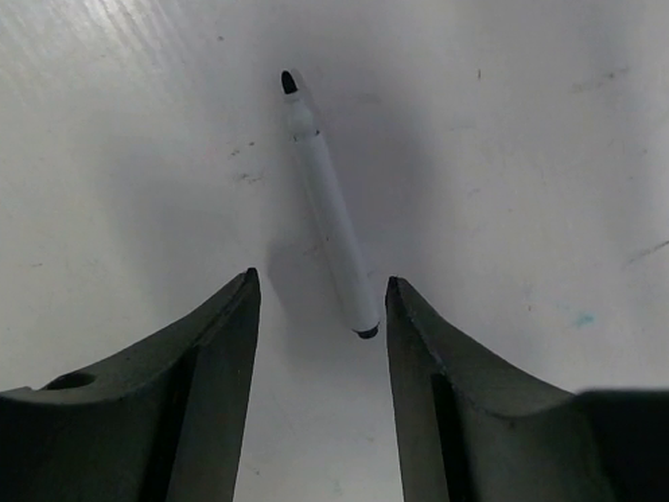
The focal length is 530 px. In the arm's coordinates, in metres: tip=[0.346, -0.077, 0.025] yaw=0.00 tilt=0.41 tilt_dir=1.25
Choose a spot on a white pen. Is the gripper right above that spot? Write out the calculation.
White pen: at (347, 265)
Where the gripper would land: (318, 255)
Error right in the image: about 0.010 m
Error up in the image: about -0.004 m
Image right, in the arm's axes = (cos(yaw), sin(yaw)) = (cos(0.00), sin(0.00)) = (1.000, 0.000)
Image up, in the arm's axes = (-sin(yaw), cos(yaw)) = (0.000, 1.000)
Move = error right * image right + error up * image up = 0.010 * (1.000, 0.000) + (-0.004) * (0.000, 1.000) = (0.010, -0.004) m
Goal = tip + move = (0.346, -0.077) + (0.010, -0.004) = (0.356, -0.081) m
Length of the move = sqrt(0.010^2 + (-0.004)^2) = 0.011 m
Lined up (within 0.02 m)? 0.011 < 0.02, so yes
